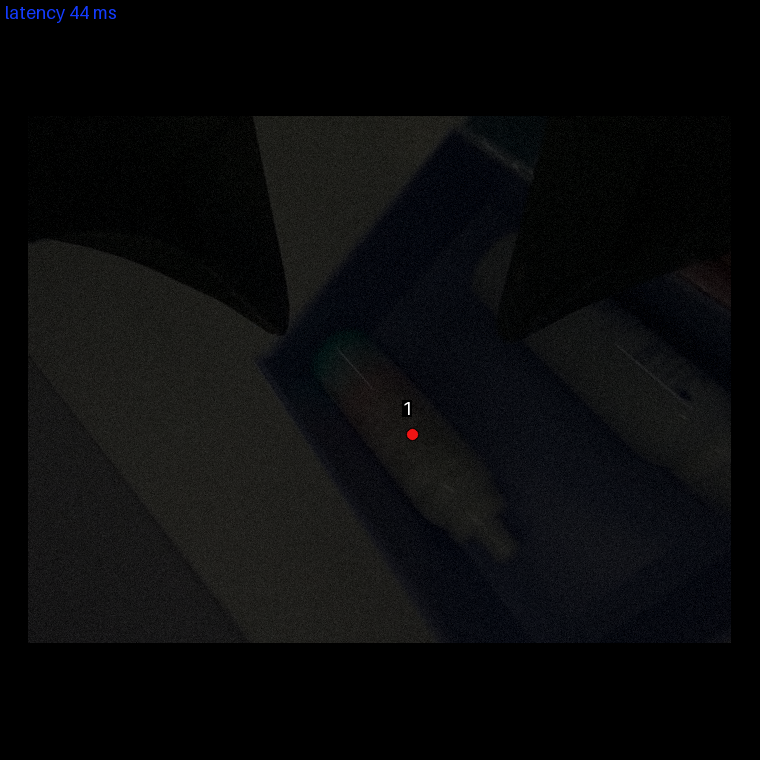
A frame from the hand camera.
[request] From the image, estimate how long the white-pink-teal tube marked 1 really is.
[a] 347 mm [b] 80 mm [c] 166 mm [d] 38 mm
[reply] [c] 166 mm
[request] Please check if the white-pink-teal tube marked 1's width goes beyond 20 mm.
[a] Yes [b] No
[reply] [a] Yes
